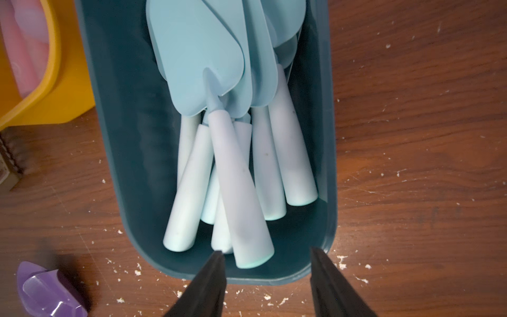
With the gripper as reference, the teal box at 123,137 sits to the left.
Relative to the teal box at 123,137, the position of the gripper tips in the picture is lower.
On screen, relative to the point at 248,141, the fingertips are lower.
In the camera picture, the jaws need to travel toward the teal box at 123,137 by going up.
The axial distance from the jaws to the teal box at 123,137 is 7.1 cm.
